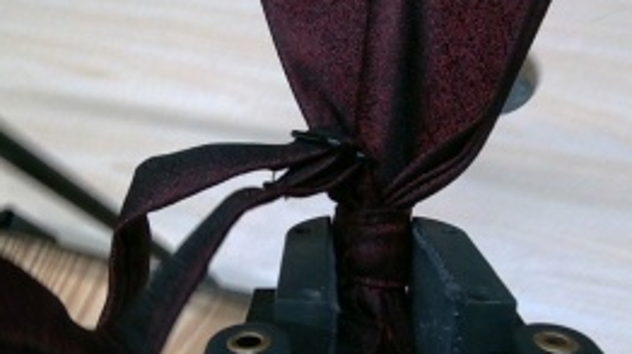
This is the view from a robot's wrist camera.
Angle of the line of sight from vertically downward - 33 degrees
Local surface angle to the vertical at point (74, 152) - 90 degrees
